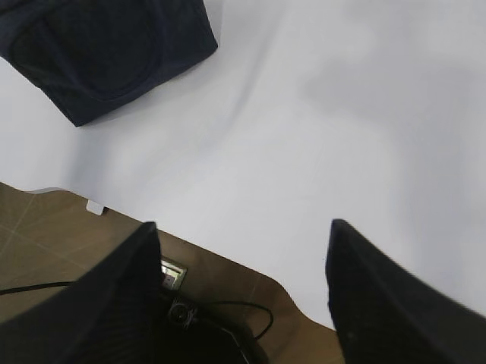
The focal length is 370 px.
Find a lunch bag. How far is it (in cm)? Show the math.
Location: (98, 53)
Edges: (10, 63), (197, 63)
Size in pixels = 197 − 10 = 187 px
Physical size ≈ 22.3 cm
Distance = focal length × physical size / size in pixels = 370 × 22.3 / 187 = 44.1 cm
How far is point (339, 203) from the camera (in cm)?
46.2
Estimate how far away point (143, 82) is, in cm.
49.3
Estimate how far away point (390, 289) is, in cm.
8.0
